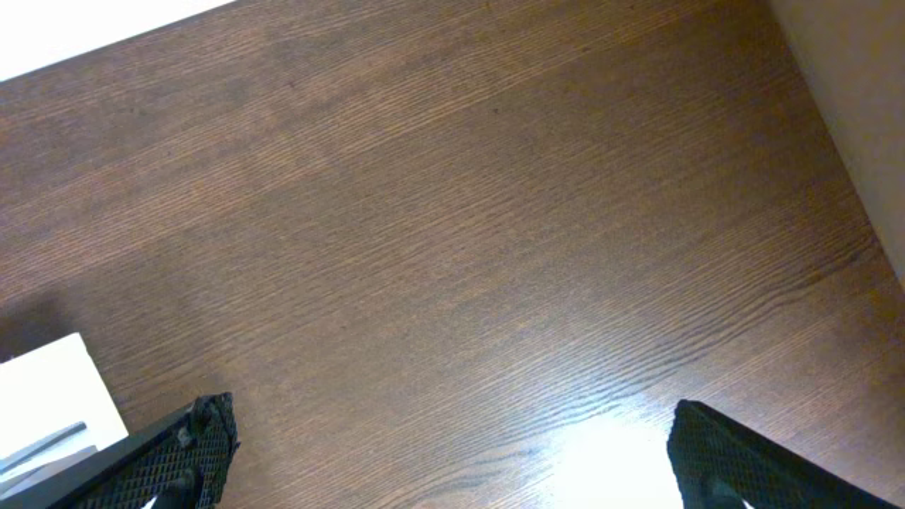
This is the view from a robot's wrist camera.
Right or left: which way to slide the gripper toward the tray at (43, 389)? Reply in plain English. It's left for the tray at (43, 389).
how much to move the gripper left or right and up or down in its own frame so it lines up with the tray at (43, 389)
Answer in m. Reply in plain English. Move 0.28 m to the left and 0.14 m down.
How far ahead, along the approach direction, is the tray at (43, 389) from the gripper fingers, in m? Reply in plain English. About 0.17 m along the axis.
